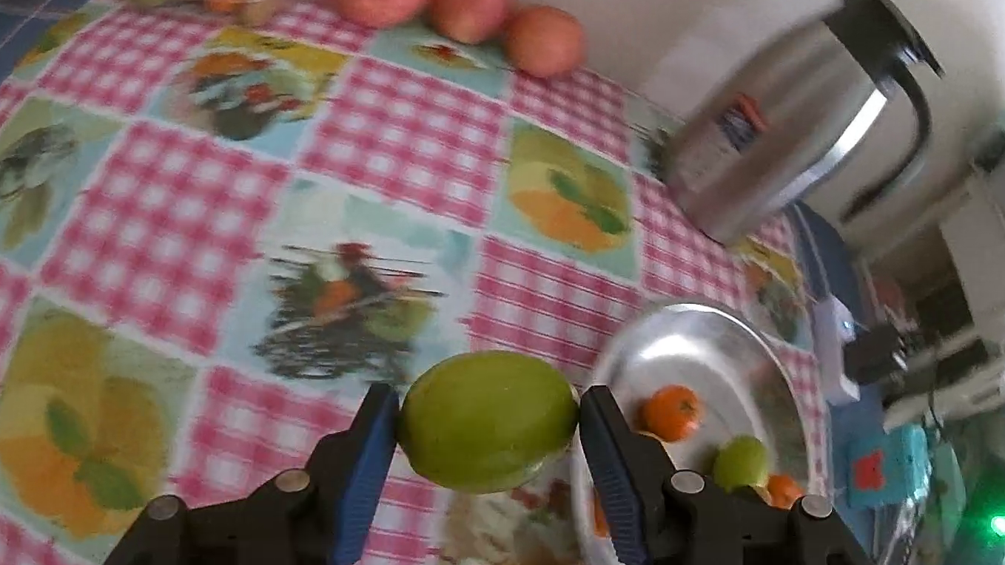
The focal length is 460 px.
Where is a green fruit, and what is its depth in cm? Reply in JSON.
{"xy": [488, 419], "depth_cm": 10.2}
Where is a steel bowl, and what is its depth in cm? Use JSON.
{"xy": [690, 337], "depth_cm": 29.6}
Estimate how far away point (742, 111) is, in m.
0.303
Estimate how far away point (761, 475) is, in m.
0.238
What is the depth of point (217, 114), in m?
0.243
